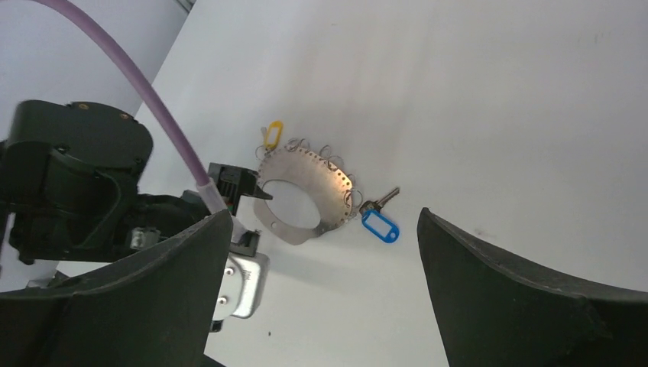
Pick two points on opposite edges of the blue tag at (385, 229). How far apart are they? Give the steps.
Physical span ~ 4.6 cm
Endpoints: (364, 214), (397, 238)
Apparent span = sqrt((397 - 364)**2 + (238 - 214)**2) = 41 px
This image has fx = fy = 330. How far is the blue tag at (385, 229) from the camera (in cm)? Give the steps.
Distance = focal length * physical span / apparent span = 330 * 4.6 / 41 = 37.0 cm
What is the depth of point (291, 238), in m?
0.419
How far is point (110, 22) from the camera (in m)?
0.720
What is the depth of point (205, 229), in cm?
12.0
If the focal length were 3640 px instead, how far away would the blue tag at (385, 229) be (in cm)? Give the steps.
Distance = focal length * physical span / apparent span = 3640 * 4.6 / 41 = 408.4 cm
